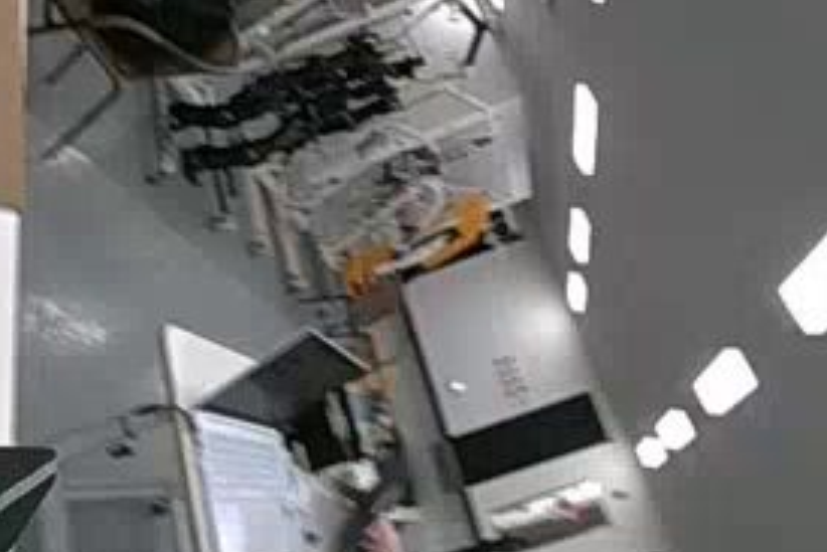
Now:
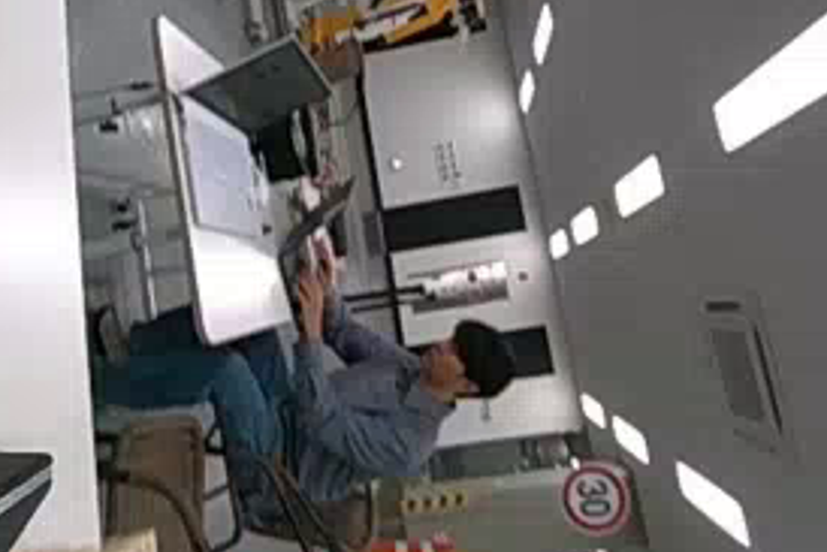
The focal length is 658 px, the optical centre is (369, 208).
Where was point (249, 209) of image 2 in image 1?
[286, 521]
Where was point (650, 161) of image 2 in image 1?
[730, 354]
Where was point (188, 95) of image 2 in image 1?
[203, 409]
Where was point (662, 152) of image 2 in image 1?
[741, 343]
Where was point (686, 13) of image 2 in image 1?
[722, 200]
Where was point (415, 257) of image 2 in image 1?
[495, 488]
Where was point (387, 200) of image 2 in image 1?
[453, 427]
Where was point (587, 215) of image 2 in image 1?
[674, 418]
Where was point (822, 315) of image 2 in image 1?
out of view
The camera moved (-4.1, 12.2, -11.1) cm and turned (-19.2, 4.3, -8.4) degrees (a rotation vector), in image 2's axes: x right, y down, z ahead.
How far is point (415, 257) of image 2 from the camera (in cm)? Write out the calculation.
Same point in image 1: (495, 488)
Lens distortion: small
Corrected for the turn = (495, 488) rotated by (19.2, -4.3, 8.4) degrees = (413, 262)
Shift in y = 262 - 257 = 5 px, too small to triangulate
Estimated depth ≈ 996.8 cm
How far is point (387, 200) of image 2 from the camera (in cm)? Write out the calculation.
Same point in image 1: (453, 427)
Lens distortion: small
Corrected for the turn = (453, 427) rotated by (19.2, -4.3, 8.4) degrees = (385, 205)
Shift in y = 205 - 200 = 5 px, too small to triangulate
Estimated depth ≈ 992.4 cm
